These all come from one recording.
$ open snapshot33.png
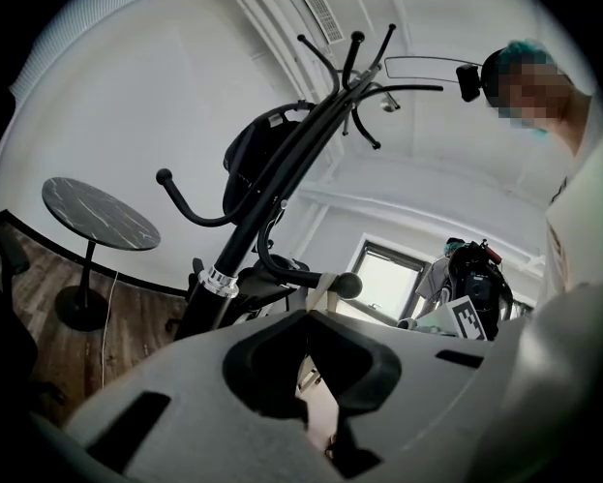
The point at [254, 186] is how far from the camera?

0.176 metres.

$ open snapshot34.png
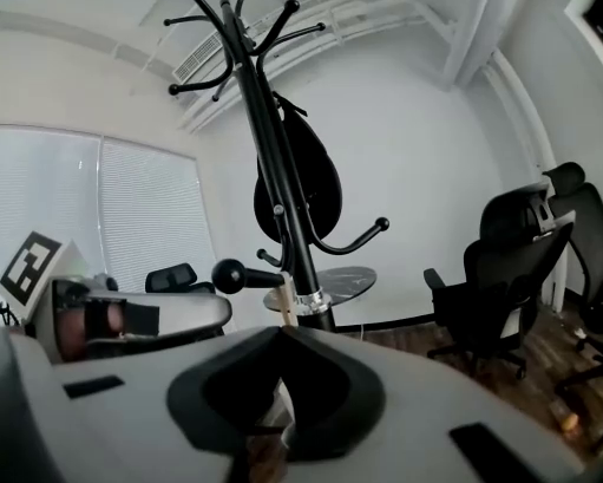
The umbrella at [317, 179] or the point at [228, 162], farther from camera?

The point at [228, 162].

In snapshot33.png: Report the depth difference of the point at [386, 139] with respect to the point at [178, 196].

1.673 metres.

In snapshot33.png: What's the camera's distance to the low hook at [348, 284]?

0.117 metres.

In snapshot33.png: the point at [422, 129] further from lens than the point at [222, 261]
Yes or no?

Yes.

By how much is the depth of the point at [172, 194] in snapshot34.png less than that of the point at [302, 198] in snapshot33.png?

0.703 metres.

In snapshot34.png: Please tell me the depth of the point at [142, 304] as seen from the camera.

0.084 metres.

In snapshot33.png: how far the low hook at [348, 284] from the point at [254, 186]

0.157 metres.

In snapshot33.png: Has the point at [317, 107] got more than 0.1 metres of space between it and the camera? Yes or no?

Yes.

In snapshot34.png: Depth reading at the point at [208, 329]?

0.105 metres.

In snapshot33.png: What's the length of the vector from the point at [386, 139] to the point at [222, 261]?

2.737 metres.

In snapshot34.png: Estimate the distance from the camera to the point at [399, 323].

1.465 metres.

